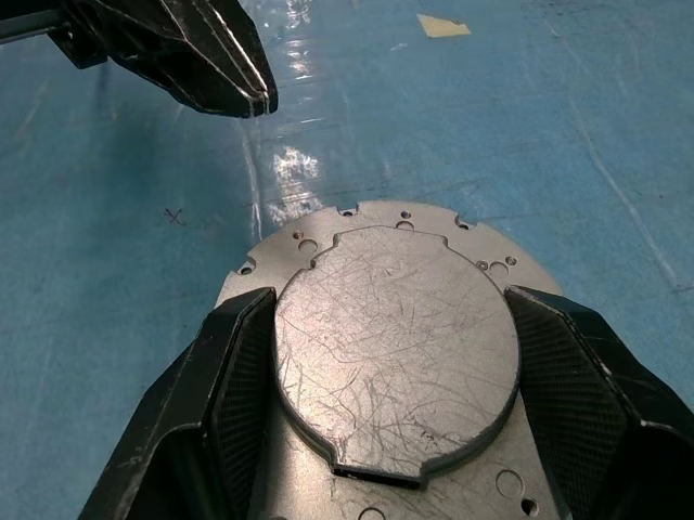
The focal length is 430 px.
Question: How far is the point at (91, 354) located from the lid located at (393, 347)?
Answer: 10.7 centimeters

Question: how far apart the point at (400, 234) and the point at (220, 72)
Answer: 5.5 centimeters

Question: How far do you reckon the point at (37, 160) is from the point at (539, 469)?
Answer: 23.2 centimeters

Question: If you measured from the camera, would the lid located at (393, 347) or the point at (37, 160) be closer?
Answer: The lid located at (393, 347)

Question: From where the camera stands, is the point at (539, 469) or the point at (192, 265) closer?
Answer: The point at (539, 469)

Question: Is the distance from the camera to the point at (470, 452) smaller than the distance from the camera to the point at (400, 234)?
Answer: Yes

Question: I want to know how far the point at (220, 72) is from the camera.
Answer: 8.6 centimeters

